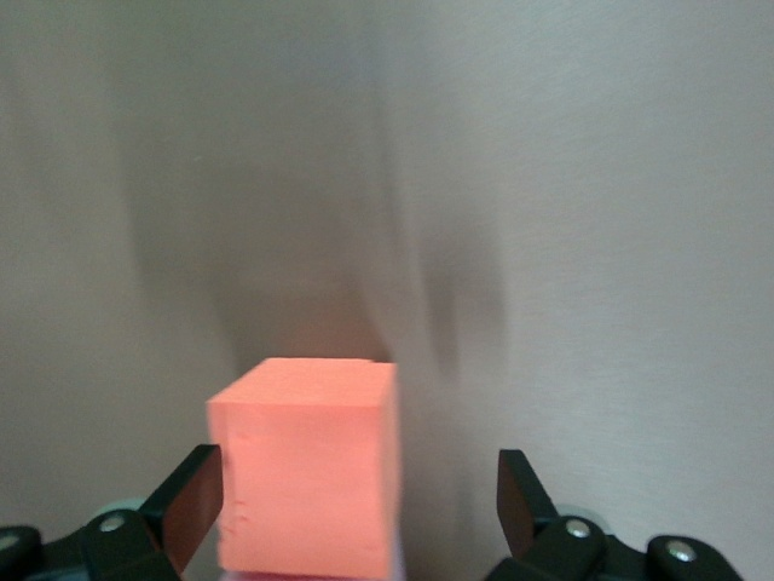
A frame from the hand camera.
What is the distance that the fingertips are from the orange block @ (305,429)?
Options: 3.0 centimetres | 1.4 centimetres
3.0 centimetres

